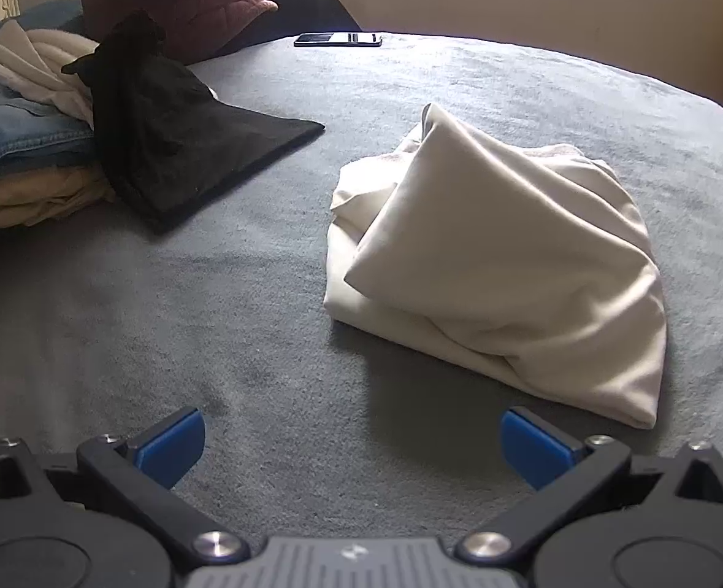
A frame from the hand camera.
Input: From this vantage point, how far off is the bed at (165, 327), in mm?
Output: Around 356 millimetres
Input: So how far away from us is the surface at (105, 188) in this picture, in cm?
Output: Around 45.5 centimetres
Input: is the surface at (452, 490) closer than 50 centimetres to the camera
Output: Yes
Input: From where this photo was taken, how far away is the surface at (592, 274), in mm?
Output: Around 287 millimetres
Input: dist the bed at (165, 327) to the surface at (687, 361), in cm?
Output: Around 45.5 centimetres
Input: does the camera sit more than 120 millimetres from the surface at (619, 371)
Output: Yes
